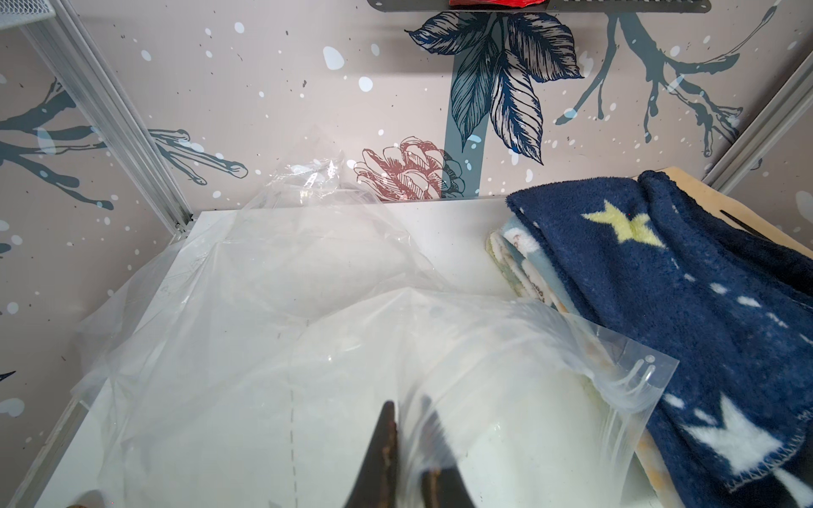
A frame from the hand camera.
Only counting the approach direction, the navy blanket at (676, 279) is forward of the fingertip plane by 0.165 m.
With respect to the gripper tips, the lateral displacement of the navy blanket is 0.257 m right.
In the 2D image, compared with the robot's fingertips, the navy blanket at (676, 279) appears higher.
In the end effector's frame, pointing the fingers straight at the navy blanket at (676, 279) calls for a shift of 0.257 m right and 0.058 m down.
